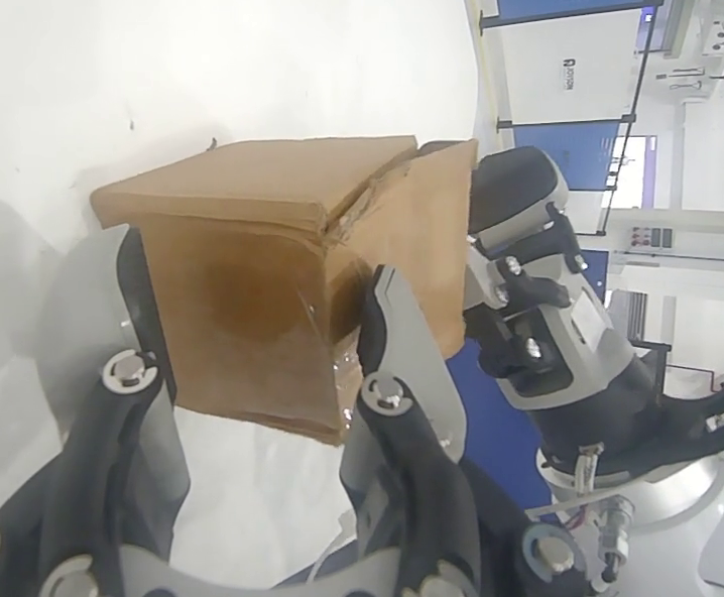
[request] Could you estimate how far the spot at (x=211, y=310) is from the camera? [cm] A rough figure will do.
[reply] 12 centimetres.
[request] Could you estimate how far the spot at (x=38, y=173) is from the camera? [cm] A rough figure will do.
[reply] 12 centimetres.
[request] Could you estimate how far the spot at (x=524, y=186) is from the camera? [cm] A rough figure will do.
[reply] 28 centimetres.
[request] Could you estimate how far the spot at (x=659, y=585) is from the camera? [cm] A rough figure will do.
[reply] 24 centimetres.
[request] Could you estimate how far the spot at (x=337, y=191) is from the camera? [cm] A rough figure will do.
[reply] 12 centimetres.
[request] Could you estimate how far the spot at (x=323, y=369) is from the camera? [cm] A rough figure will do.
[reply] 12 centimetres.
